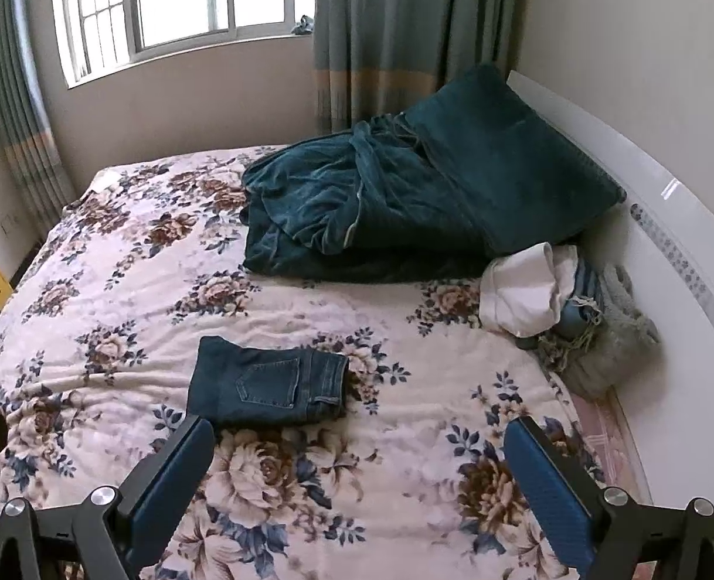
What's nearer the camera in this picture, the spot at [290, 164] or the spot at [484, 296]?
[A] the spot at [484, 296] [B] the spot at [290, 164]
A
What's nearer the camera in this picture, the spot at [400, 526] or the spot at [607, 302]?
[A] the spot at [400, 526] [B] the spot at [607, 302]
A
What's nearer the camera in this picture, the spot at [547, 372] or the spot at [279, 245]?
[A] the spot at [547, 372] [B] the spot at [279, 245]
A
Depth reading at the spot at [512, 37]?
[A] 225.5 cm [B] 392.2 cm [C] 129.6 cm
C
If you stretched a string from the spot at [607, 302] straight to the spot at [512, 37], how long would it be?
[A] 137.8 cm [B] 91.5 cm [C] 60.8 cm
A
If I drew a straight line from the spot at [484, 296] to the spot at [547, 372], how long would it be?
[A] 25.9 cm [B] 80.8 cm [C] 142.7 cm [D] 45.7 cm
A
